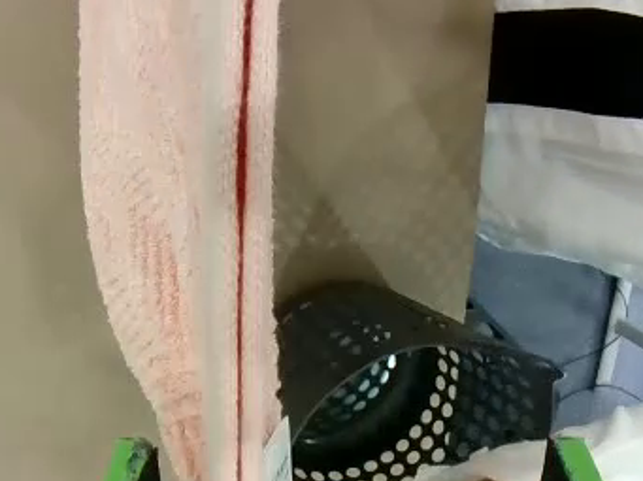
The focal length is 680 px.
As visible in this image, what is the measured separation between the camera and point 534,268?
74.08 inches

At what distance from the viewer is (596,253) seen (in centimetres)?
60.2

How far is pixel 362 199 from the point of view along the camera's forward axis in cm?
63.4

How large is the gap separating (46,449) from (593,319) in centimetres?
181.7

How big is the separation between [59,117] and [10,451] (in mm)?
316

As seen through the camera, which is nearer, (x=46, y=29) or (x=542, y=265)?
(x=46, y=29)

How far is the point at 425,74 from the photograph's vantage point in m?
0.621

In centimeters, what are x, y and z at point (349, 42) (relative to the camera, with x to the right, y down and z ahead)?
(2.5, -17.5, 58.7)

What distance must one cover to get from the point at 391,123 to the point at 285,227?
137mm

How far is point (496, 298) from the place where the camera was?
1.865m

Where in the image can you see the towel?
(181,95)

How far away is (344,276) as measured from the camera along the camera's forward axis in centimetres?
65.1

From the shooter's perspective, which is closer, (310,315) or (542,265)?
(310,315)

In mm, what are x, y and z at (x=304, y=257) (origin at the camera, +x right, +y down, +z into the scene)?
(-16, 16, 632)

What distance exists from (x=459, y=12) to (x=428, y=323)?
0.305 m

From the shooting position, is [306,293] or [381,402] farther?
[381,402]

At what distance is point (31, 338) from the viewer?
1.840 feet

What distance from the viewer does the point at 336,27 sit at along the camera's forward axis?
0.580 m
